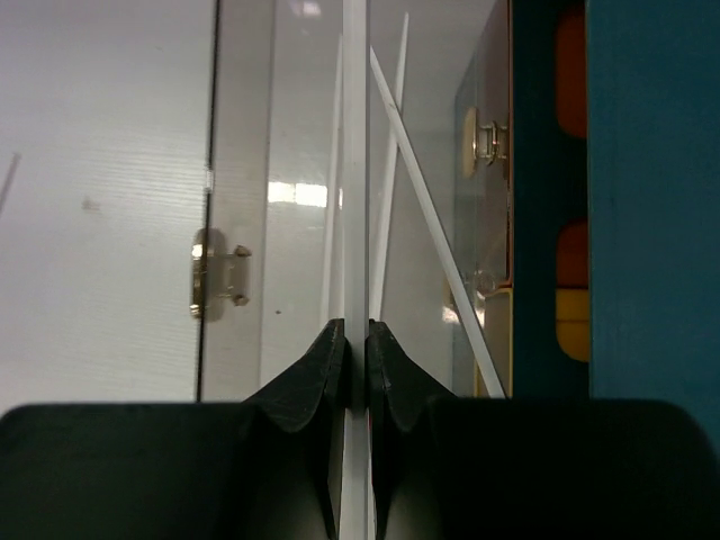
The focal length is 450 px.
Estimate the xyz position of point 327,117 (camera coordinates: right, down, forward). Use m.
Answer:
(-0.024, -0.129, 0.381)

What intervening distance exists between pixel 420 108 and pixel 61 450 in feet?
1.267

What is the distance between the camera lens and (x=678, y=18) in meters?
0.146

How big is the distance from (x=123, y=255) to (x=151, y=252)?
0.081 feet

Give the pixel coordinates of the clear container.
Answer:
(270,135)

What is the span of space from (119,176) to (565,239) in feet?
1.166

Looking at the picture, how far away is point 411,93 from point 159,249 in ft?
0.832

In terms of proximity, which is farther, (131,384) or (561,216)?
(131,384)

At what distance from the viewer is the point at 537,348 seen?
0.210 meters

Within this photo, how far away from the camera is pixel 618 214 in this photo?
14.1 cm

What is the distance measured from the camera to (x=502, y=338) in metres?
0.226

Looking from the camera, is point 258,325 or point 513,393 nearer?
point 513,393

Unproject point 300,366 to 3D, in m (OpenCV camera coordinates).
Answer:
(-0.012, 0.022, 0.100)

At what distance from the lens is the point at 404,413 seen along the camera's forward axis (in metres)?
0.072

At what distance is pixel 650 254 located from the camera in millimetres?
140

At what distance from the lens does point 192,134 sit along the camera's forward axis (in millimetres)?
383

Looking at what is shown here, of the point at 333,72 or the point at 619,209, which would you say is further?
the point at 333,72

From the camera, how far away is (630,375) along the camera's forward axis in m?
0.137

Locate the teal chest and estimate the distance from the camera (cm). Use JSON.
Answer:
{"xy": [653, 225], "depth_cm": 14.1}
